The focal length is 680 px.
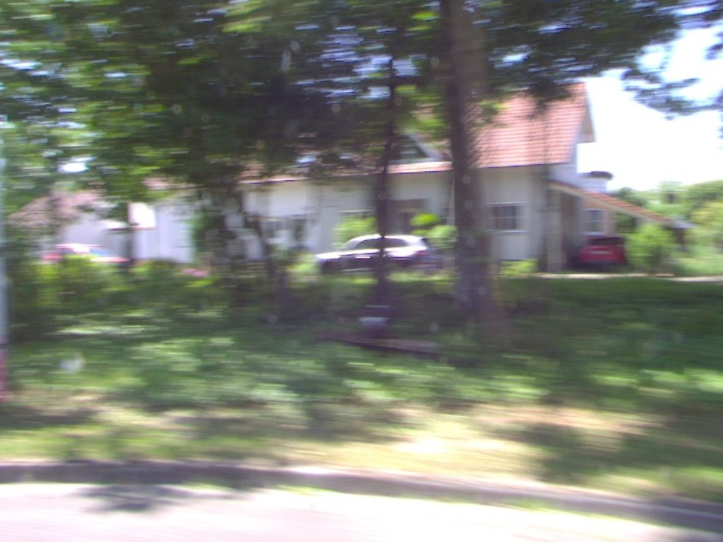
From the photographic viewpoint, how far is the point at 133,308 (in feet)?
48.2

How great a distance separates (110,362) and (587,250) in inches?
858

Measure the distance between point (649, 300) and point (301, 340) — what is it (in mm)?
6542

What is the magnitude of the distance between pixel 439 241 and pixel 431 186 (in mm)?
4336

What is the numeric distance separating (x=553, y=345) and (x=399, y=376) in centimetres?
214

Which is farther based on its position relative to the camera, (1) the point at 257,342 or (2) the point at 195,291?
(2) the point at 195,291

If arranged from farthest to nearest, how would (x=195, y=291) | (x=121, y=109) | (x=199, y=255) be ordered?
(x=199, y=255)
(x=195, y=291)
(x=121, y=109)

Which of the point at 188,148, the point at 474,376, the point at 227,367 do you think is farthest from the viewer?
the point at 188,148

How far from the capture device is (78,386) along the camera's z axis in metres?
7.26

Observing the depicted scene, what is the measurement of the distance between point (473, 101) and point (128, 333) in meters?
6.68

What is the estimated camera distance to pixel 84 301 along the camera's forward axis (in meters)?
16.2

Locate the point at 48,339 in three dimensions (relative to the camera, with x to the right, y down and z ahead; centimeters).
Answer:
(-444, 94, 1001)

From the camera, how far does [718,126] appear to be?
39.1 feet

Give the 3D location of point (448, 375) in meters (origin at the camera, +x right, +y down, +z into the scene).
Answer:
(0.83, 0.95, 6.33)

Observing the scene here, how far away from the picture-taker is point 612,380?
6.27 metres

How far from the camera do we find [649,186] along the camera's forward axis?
2705 inches

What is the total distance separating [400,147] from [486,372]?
618 cm

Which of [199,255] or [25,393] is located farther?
[199,255]

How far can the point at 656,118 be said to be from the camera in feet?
47.5

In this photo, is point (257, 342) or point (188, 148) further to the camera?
point (188, 148)

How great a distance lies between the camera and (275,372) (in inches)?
276

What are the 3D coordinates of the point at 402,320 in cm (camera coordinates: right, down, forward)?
(64, 72, 1025)

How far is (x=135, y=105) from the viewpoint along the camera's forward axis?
11.2 meters
